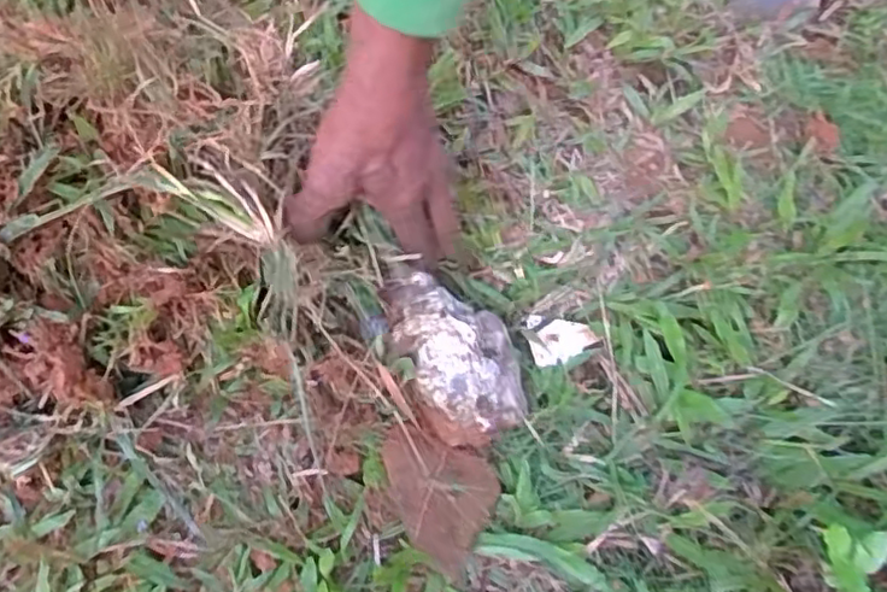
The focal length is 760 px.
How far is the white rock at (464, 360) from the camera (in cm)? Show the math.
Opposite edges: (398, 264), (492, 434)
Real size ≈ 12.2 cm
Size in pixels = √((492 − 398)² + (434 − 264)²) = 194 px
Distance from the camera = focal length × real size ÷ size in pixels = 760 × 12.2 ÷ 194 = 47.8 cm
